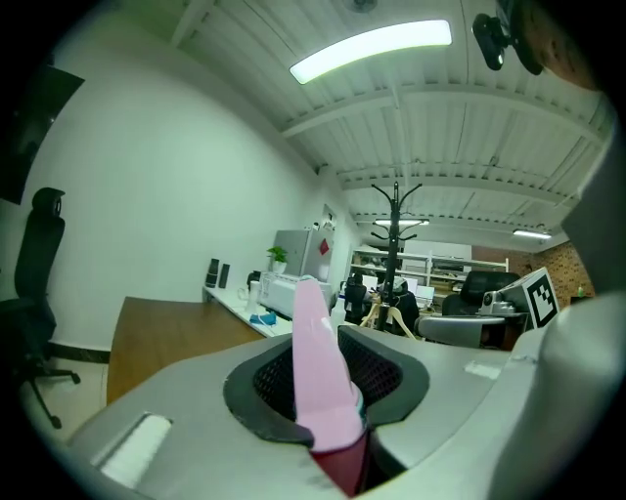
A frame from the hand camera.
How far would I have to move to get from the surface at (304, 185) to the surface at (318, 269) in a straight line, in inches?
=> The 3D distance between the surface at (304, 185) and the surface at (318, 269) comes to 48.7 inches.
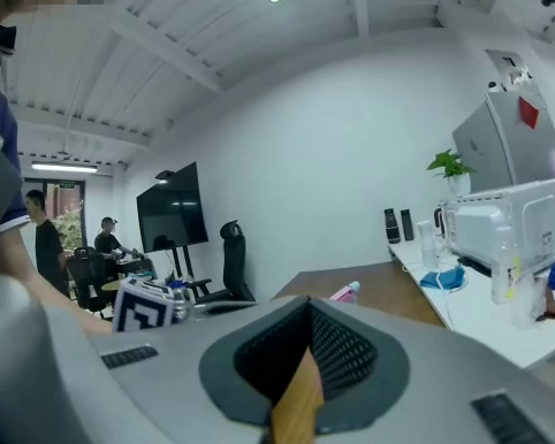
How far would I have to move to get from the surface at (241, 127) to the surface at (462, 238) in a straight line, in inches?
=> The 3D distance between the surface at (241, 127) and the surface at (462, 238) comes to 74.7 inches.
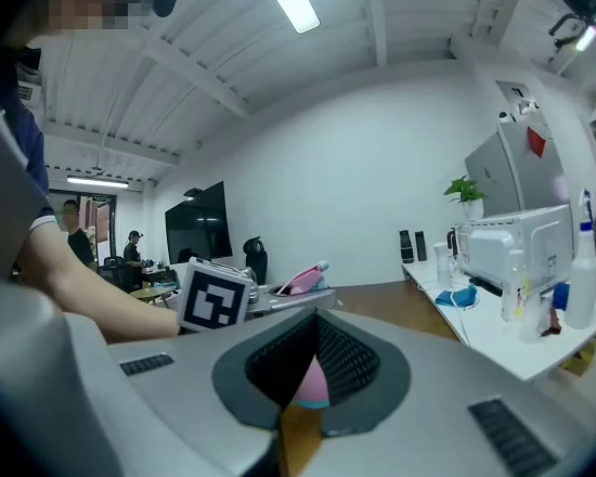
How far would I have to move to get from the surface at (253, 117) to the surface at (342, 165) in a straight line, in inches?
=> The 3D distance between the surface at (253, 117) and the surface at (342, 165) comes to 53.4 inches.
